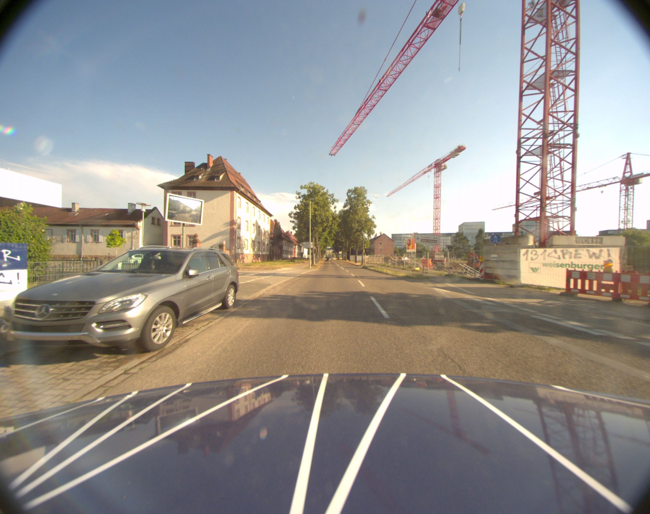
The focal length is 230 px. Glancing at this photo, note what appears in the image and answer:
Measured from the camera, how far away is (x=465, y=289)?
37.3 ft

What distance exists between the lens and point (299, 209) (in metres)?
34.5

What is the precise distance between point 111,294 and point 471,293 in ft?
39.6

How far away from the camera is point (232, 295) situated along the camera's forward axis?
22.0 feet

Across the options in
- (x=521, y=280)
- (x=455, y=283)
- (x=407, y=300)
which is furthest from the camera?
(x=455, y=283)

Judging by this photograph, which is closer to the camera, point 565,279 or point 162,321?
point 162,321

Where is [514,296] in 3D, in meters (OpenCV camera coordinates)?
(7.90, 1.52, 9.55)

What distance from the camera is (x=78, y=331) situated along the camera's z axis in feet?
9.71

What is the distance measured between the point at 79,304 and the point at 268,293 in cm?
705

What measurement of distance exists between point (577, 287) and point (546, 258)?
164cm

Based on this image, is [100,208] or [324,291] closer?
[324,291]

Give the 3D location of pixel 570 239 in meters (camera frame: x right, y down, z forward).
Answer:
(13.37, -1.09, 12.48)

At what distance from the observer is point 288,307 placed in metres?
7.56

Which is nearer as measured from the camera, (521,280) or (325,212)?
(521,280)

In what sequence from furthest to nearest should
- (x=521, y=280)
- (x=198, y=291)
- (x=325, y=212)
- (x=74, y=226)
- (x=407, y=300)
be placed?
(x=74, y=226) > (x=325, y=212) > (x=521, y=280) > (x=407, y=300) > (x=198, y=291)

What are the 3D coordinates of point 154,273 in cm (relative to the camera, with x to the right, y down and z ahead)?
(-341, 28, 453)

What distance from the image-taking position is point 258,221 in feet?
155

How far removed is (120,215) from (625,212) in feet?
443

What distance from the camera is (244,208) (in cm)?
3877

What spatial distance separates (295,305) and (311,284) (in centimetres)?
546

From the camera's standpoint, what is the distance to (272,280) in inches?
588

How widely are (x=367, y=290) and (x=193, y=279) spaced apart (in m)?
7.84

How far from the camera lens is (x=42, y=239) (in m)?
8.17
